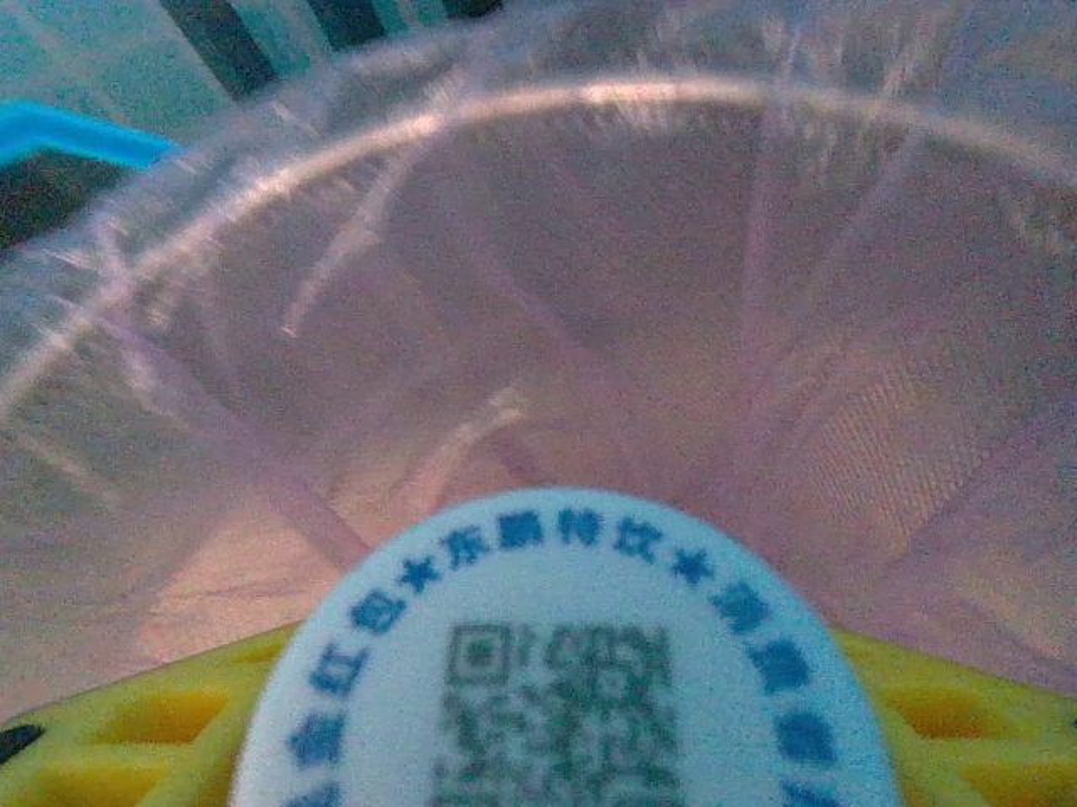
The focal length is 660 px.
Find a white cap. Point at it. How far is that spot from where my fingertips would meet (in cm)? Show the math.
Where the fingertips would meet: pixel (550, 654), depth ~ 9.3 cm
White cap: pixel (559, 646), depth ~ 5.5 cm
Forward = object depth - fingertip depth = 5.5 - 9.3 = -3.8 cm
Right of the fingertips ~ 0.0 cm
Down from the fingertips ~ -1.5 cm
Straight-line distance = sqrt(forward**2 + right**2 + down**2) = sqrt((-3.8)**2 + 0.0**2 + (-1.5)**2) = 4.1 cm
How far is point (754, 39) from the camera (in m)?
0.122
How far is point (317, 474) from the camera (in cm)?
20.2
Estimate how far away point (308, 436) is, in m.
0.190
